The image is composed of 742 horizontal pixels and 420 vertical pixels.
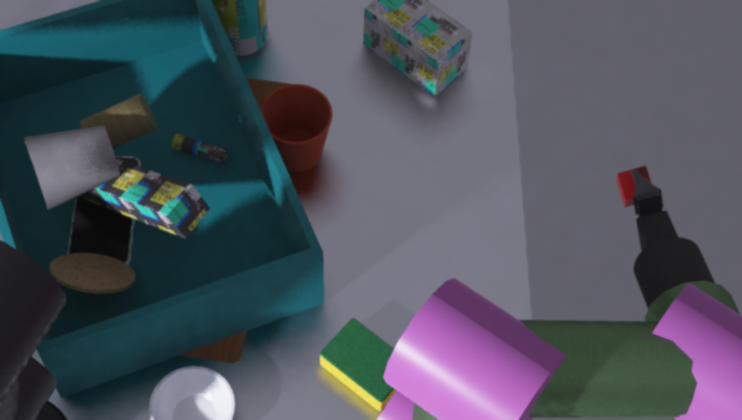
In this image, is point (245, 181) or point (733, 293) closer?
point (245, 181)

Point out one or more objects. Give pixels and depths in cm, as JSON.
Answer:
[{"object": "coaster", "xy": [92, 273], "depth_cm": 136.2}]

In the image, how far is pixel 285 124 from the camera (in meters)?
1.50

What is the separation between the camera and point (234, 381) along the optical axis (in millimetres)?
1356

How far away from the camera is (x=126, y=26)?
58.90 inches

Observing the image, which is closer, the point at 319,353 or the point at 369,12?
the point at 319,353

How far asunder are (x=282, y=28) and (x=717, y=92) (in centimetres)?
130.9

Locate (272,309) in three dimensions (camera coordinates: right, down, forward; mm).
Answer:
(-106, 107, 1365)

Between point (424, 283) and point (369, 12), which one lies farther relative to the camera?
point (369, 12)

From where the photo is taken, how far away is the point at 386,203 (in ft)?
4.82

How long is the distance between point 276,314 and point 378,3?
406mm

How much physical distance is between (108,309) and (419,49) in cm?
46.8

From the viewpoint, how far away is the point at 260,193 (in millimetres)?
1468

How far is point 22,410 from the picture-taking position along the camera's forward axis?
114.2 cm

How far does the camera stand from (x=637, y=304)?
7.749 ft

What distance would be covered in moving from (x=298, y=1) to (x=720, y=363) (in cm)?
78.1

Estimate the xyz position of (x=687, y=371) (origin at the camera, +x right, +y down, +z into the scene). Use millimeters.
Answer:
(267, 136, 1066)

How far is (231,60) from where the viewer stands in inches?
55.80
